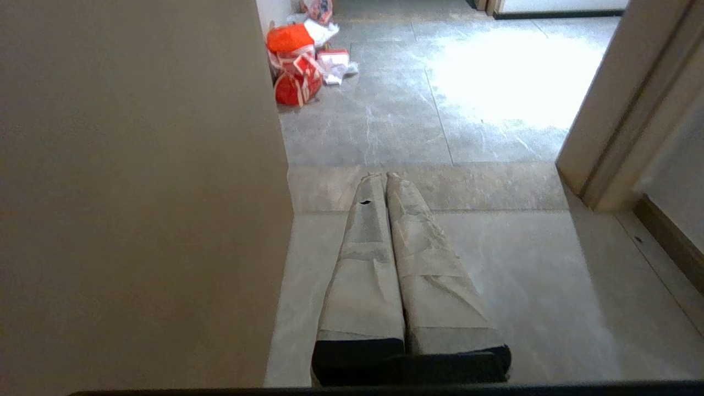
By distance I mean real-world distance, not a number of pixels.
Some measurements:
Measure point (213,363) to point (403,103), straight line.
141.8 centimeters

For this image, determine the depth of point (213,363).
53.3 centimeters

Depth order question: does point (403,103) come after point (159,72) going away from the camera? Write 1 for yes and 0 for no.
1

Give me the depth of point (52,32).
26.0 centimeters

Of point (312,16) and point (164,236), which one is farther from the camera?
point (312,16)

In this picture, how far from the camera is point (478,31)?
233.1 centimeters

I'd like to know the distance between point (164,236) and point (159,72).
18.4 centimeters

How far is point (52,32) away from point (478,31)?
252.8 centimeters

